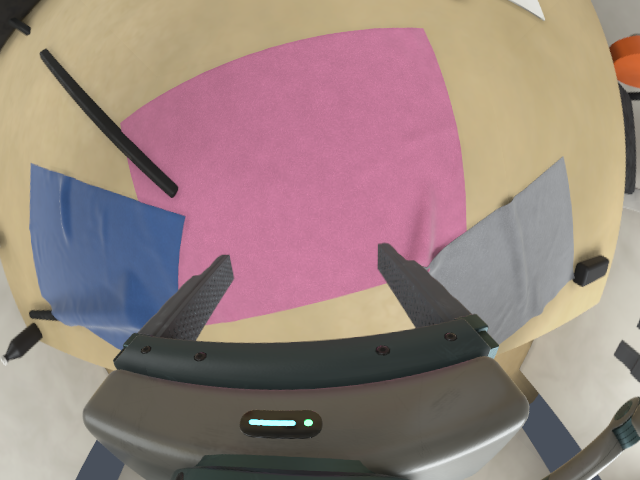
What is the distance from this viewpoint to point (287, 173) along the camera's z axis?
0.306 m

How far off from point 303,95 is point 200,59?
0.551ft

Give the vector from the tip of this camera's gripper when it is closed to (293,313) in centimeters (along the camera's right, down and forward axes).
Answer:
(-2.8, 9.7, 16.2)

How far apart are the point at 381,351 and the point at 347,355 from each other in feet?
0.034

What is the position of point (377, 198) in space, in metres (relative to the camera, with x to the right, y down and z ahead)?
(0.078, -0.057, 0.320)

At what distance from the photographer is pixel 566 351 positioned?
1.027 m

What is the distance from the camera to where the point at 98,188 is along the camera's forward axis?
0.953 feet

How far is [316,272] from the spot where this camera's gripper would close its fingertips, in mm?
145

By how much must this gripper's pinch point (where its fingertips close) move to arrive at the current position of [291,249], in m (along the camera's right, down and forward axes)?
(-0.026, -0.006, 0.130)

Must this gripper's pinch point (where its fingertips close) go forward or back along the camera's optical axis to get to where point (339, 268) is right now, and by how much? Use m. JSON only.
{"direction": "forward", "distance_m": 0.141}

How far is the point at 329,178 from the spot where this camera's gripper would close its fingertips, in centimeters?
14.6

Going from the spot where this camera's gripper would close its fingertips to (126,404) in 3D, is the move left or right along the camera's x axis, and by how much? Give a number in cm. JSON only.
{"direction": "left", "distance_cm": 4.0}

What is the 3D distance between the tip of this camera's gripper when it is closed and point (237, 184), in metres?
0.168

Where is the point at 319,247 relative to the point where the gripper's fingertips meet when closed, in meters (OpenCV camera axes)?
(0.013, -0.009, 0.131)

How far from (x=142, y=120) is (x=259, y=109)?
19.2 centimetres

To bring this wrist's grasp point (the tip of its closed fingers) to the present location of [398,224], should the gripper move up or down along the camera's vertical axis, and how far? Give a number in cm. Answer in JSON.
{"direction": "up", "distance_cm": 4.1}

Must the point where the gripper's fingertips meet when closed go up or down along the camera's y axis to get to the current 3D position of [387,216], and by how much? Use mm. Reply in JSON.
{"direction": "up", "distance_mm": 52}

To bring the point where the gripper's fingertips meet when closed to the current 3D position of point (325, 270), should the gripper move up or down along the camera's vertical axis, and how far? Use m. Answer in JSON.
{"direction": "down", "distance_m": 0.025}

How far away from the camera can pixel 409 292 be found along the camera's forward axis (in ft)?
0.441

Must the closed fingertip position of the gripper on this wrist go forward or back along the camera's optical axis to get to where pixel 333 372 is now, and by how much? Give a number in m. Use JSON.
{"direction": "back", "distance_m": 0.147}
